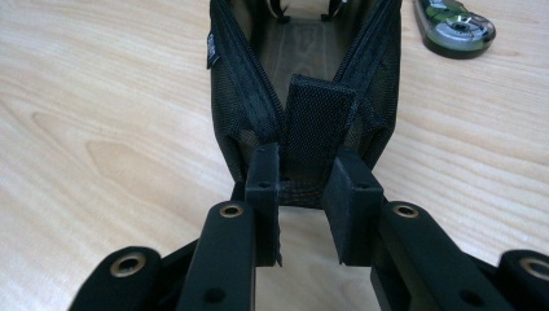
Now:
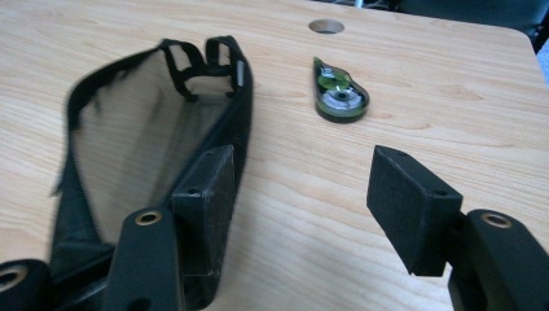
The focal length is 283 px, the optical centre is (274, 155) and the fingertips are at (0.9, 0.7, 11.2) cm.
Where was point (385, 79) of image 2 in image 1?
[503, 15]
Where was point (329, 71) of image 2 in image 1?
[440, 2]
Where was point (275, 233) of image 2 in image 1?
[399, 166]
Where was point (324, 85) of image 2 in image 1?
[436, 17]
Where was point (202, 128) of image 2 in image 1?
[307, 51]
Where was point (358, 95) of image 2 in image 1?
[479, 27]
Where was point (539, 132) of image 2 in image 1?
out of view
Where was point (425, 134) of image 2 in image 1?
out of view
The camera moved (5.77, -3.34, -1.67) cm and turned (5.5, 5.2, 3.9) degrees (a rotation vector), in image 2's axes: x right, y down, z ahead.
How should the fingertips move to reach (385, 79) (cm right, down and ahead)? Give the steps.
Same point in image 1: (503, 15)
Lens distortion: small
Corrected for the turn = (503, 15) rotated by (-5.5, -5.2, -3.9) degrees = (447, 42)
Disparity in x = 447 - 385 = 62 px
Pixels from centre = 447 - 274 = 173 px
Depth = (focal length * move right - pixels from centre * move ahead) / disparity = (283 * 5.77 - 173 * (-1.67)) / 62 = (1632.91 - (-288.91)) / 62 = 1921.82 / 62 = 31.0 cm
Right of the camera = (x - centre x) * depth / focal length = (385 - 274) * 31.0 / 283 = 12.2 cm
Down from the camera = (y - centre y) * depth / focal length = (79 - 155) * 31.0 / 283 = -8.3 cm
From the fingertips = (right, down, depth) - fingertips = (12.2, -8.3, 31.0) - (0.9, 0.7, 11.2) = (11.3, -9.0, 19.8) cm
Would closing now pinch that exact spot? no
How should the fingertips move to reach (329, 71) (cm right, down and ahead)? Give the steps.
Same point in image 1: (440, 2)
Lens distortion: small
Corrected for the turn = (440, 2) rotated by (-5.5, -5.2, -3.9) degrees = (392, 32)
Disparity in x = 392 - 329 = 63 px
Pixels from centre = 392 - 274 = 118 px
Depth = (focal length * move right - pixels from centre * move ahead) / disparity = (283 * 5.77 - 118 * (-1.67)) / 63 = (1632.91 - (-197.06)) / 63 = 1829.97 / 63 = 29.0 cm
Right of the camera = (x - centre x) * depth / focal length = (329 - 274) * 29.0 / 283 = 5.6 cm
Down from the camera = (y - centre y) * depth / focal length = (71 - 155) * 29.0 / 283 = -8.6 cm
From the fingertips = (right, down, depth) - fingertips = (5.6, -8.6, 29.0) - (0.9, 0.7, 11.2) = (4.7, -9.3, 17.8) cm
Would closing now pinch that exact spot? no
